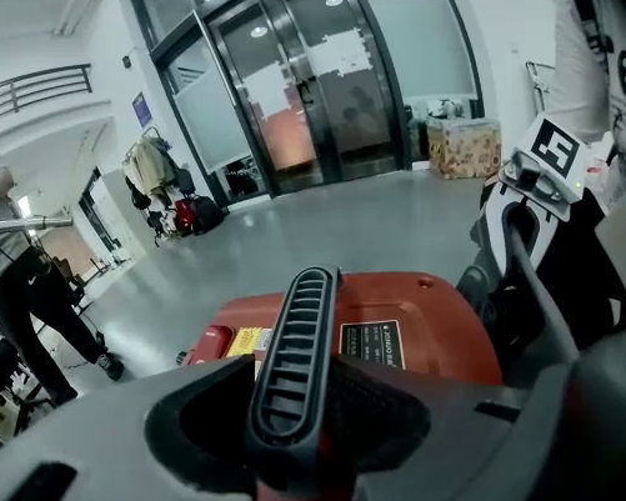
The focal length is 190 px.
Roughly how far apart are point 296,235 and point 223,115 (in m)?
2.072

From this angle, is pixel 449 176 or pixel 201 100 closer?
pixel 449 176

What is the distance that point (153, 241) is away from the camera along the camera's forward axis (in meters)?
2.699

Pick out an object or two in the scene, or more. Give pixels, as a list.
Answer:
- black handle (296, 319)
- black label (371, 342)

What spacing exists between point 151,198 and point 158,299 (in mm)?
1979

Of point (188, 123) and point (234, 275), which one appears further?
point (188, 123)

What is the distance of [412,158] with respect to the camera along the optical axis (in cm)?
194.3

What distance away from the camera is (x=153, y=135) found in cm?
171.6

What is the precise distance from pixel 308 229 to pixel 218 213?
1.587 metres

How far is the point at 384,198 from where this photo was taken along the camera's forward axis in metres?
1.515

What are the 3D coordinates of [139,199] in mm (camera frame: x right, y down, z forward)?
(-2682, -873, 2183)

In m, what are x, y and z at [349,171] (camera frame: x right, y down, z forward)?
(0.445, -0.940, 2.191)

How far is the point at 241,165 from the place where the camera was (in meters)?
2.417

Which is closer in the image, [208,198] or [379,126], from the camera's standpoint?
[379,126]

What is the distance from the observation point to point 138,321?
90.0 centimetres

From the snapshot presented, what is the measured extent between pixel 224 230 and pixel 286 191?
101.3 cm

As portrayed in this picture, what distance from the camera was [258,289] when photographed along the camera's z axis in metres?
0.906

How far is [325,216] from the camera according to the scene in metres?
1.486
